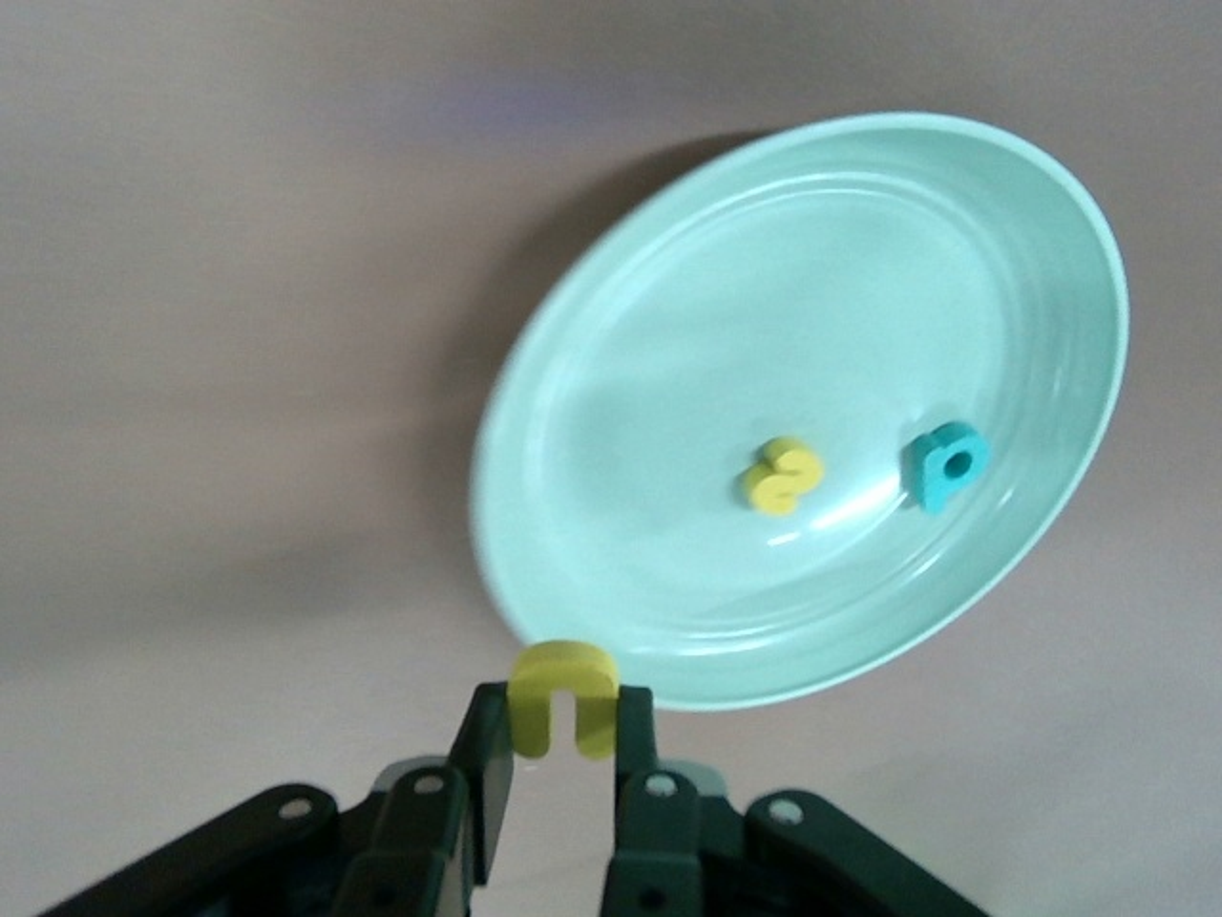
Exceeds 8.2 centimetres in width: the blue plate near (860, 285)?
yep

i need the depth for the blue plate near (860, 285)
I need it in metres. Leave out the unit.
0.21

